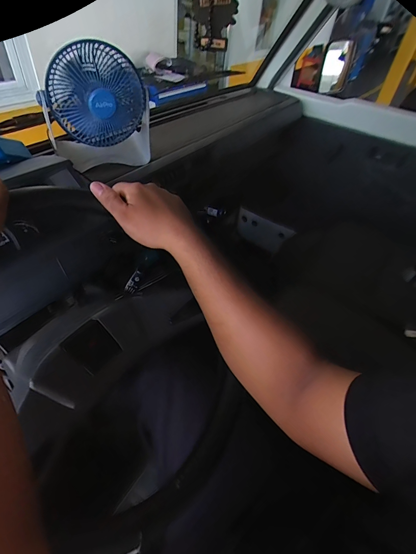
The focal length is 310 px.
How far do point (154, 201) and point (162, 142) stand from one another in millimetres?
1014

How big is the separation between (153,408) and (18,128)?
623 millimetres

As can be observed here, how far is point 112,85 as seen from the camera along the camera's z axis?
58.9 cm

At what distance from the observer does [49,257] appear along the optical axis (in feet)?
1.87

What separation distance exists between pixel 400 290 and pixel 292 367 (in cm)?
101.2

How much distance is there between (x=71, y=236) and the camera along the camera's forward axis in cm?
58.8

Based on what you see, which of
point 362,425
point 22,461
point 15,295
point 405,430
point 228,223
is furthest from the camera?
point 228,223

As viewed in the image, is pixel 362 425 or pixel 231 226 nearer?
pixel 362 425

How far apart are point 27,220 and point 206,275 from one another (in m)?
0.37

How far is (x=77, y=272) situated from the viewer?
0.61 m

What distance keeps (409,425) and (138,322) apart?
0.30 meters

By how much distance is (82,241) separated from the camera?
0.60 m

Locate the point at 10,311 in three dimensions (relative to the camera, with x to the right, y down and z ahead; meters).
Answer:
(-0.335, 0.059, 0.519)

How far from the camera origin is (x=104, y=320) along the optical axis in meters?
0.38

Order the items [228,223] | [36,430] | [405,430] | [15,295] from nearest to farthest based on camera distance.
1. [405,430]
2. [36,430]
3. [15,295]
4. [228,223]

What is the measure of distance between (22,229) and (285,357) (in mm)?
483

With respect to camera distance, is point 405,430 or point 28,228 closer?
point 405,430

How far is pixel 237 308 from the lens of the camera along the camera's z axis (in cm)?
36.1

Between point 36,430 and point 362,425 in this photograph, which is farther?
point 36,430

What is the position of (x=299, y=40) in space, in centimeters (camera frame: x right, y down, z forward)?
(27.9, -72.6, 93.6)

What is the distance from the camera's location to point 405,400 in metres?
0.25

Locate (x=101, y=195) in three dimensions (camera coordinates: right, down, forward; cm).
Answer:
(-13.3, -10.2, 38.1)

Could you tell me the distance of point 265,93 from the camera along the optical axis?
1.17 meters
